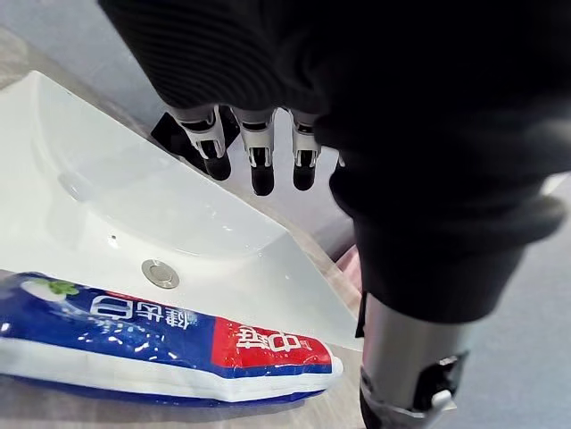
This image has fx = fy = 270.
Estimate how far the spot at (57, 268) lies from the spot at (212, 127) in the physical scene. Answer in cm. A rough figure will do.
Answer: 19 centimeters
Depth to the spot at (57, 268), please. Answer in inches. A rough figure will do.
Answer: 9 inches
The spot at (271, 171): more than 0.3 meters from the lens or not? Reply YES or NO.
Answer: NO
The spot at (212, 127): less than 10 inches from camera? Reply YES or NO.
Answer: YES
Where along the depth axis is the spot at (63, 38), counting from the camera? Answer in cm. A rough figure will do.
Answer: 35 centimeters
